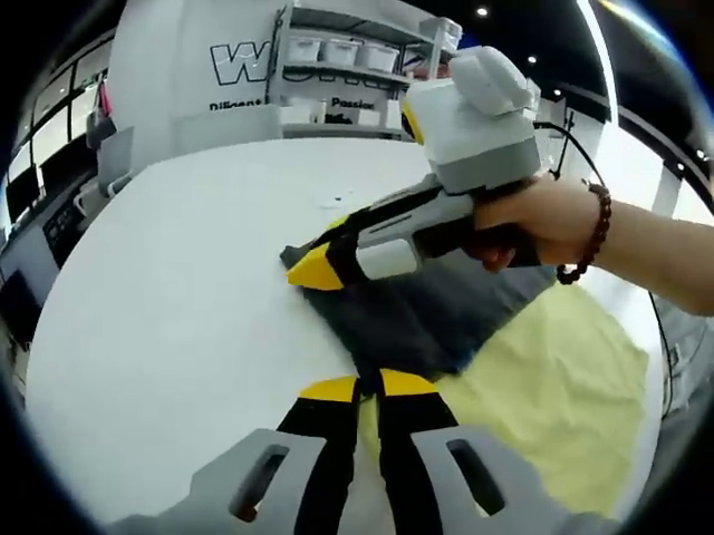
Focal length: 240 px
What's the camera's distance to the dark grey garment at (430,318) (cm)?

16.6 cm.

What's the camera's distance to the point at (221,96) (cm)?

149.3 cm.

What's the camera's distance to the point at (247,173) (cm)?

39.6 cm.

What's the camera's distance to the white table at (167,290) (cm)?

15.6 cm.

What's the camera's distance to the point at (267,332) (cm)?

14.7 cm.

